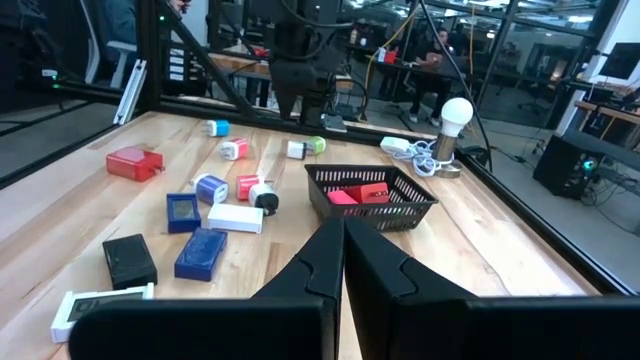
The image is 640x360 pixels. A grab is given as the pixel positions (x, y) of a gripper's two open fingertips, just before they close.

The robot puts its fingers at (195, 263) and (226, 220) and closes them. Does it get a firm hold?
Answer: No

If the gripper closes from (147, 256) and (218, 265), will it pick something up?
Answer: No

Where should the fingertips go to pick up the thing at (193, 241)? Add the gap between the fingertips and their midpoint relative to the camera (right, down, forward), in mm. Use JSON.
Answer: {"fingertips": [[174, 252], [230, 261]], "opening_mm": 56, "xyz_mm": [-118, 77, 328]}

